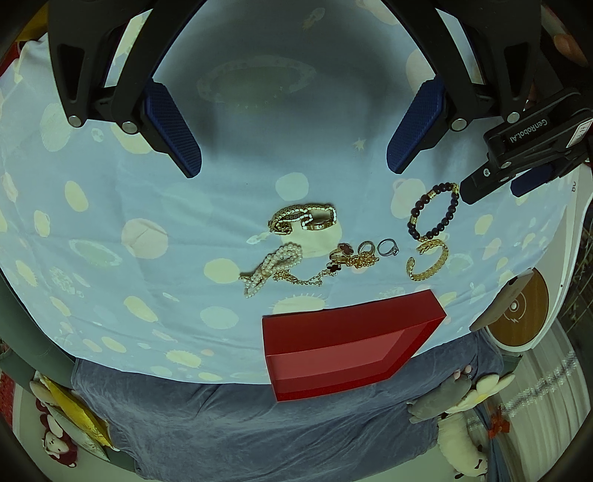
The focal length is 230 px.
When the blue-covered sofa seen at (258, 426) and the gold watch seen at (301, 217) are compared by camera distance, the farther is the blue-covered sofa.
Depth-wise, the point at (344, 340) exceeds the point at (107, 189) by 9.5 centimetres.
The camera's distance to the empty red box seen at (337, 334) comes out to 23.7 centimetres.
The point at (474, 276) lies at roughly 29.2 centimetres from the camera.
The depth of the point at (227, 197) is 16.2 centimetres.
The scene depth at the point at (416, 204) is 19.0 centimetres.
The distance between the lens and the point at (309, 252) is 20.7 centimetres.
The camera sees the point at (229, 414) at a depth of 65.7 centimetres.
